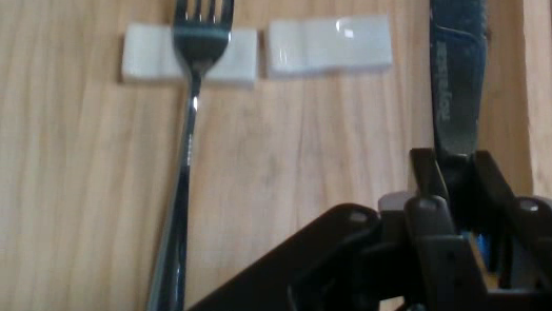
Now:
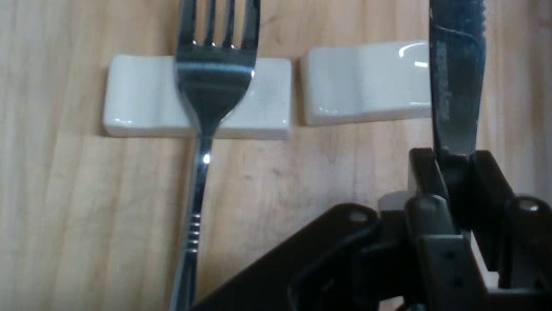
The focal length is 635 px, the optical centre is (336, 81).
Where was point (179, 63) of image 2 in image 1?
[175, 31]
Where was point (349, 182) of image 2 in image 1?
[299, 121]
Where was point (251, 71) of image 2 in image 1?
[227, 38]
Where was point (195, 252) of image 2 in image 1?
[188, 166]
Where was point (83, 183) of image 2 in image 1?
[106, 118]
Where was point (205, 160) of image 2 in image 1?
[195, 103]
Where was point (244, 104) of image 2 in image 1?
[223, 62]
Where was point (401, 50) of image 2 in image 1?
[337, 23]
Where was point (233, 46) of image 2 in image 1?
[214, 20]
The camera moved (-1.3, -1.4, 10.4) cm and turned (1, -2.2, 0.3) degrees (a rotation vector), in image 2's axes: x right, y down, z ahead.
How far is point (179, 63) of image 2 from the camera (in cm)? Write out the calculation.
Same point in image 1: (175, 31)
Lens distortion: small
Corrected for the turn = (175, 31) rotated by (-1, 2.2, -0.3) degrees = (201, 43)
Disparity in x = 201 - 179 = 22 px
Pixels from centre = 201 - 336 = -135 px
Depth = (focal length · move right - pixels from centre · move ahead) / disparity = (635 · (-1.3) - (-135) · 10.4) / 22 = (-825.5 - (-1404)) / 22 = 578.5 / 22 = 26.3 cm
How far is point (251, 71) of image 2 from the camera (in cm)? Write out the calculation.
Same point in image 1: (227, 38)
Lens distortion: small
Corrected for the turn = (227, 38) rotated by (-1, 2.2, -0.3) degrees = (252, 50)
Disparity in y = 50 - 71 = -21 px
Pixels from centre = 50 - 81 = -31 px
Depth = (focal length · move down - pixels from centre · move ahead) / disparity = (635 · (-1.4) - (-31) · 10.4) / (-21) = (-889 - (-322.4)) / (-21) = -566.6 / (-21) = 27.0 cm
